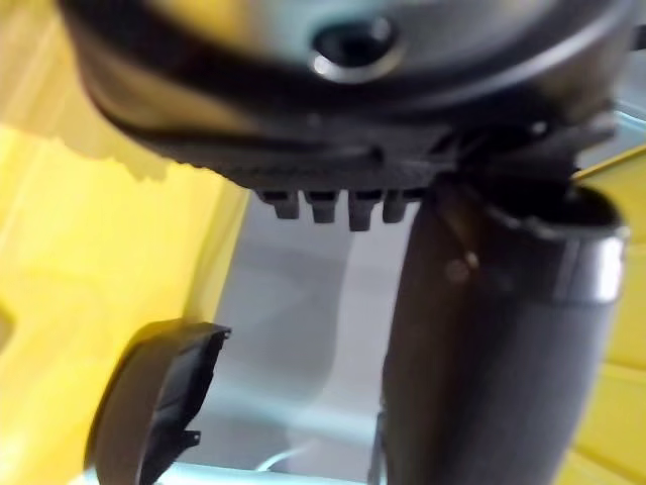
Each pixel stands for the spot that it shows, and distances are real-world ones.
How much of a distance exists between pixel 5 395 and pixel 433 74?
0.196 metres

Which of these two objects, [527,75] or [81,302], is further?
[81,302]

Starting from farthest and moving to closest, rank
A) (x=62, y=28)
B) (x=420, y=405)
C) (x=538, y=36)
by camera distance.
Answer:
1. (x=62, y=28)
2. (x=420, y=405)
3. (x=538, y=36)

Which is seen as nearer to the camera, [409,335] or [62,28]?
[409,335]

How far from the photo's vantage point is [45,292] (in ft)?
0.466

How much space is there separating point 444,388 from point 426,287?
0.020 m

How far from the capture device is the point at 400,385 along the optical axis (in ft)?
0.228

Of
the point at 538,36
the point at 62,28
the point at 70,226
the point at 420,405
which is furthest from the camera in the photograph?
the point at 70,226

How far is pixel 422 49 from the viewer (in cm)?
4.2

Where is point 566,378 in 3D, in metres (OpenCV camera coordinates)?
(0.038, 0.020, 0.050)

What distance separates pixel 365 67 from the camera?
0.044 metres

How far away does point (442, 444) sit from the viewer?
6.0cm

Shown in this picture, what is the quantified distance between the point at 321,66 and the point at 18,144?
14.4 centimetres

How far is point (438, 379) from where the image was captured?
0.059 m

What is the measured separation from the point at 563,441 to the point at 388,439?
37 millimetres

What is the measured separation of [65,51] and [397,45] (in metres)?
0.160

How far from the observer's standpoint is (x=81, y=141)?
0.143m

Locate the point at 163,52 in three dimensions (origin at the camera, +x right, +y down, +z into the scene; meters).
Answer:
(-0.025, -0.029, 0.043)

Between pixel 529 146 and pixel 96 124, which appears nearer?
pixel 529 146

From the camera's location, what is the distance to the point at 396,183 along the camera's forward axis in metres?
0.070

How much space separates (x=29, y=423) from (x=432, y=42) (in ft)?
0.731

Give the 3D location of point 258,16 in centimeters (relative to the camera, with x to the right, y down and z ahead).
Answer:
(-1.0, -3.3, 4.1)

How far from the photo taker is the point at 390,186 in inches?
2.87
